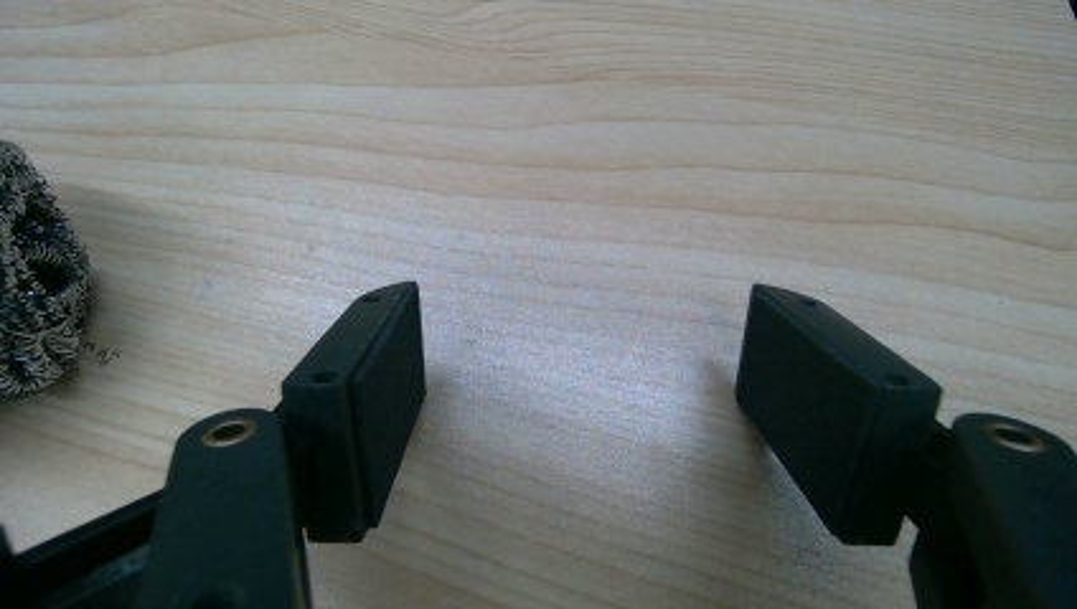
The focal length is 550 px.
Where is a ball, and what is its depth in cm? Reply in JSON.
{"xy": [39, 293], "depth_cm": 9.6}
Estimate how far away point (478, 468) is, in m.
0.100
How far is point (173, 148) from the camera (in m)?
0.138
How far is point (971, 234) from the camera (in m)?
0.128
